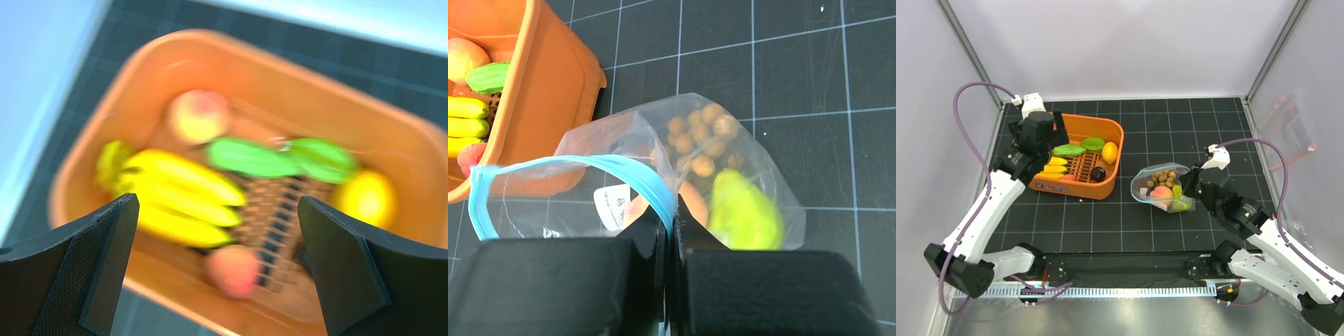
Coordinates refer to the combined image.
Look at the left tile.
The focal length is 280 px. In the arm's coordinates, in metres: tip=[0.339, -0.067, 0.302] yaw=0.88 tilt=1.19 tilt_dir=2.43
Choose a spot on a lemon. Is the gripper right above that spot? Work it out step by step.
Lemon: pixel (368, 200)
Spot straight below the gripper: (212, 235)
Offset right in the image ≈ 0.200 m
Offset up in the image ≈ 0.041 m
Image right, in the arm's axes = (cos(yaw), sin(yaw)) = (cos(0.88), sin(0.88)) = (0.637, 0.771)
Image up, in the arm's axes = (-sin(yaw), cos(yaw)) = (-0.771, 0.637)
Move = offset right × image right + offset up × image up = 0.200 × (0.637, 0.771) + 0.041 × (-0.771, 0.637) = (0.096, 0.180) m
Goal = tip + move = (0.339, -0.067) + (0.096, 0.180) = (0.435, 0.113) m
Length of the move = √(0.096² + 0.180²) = 0.204 m
Lined up (within 0.02 m)? 0.204 ≥ 0.02, so no
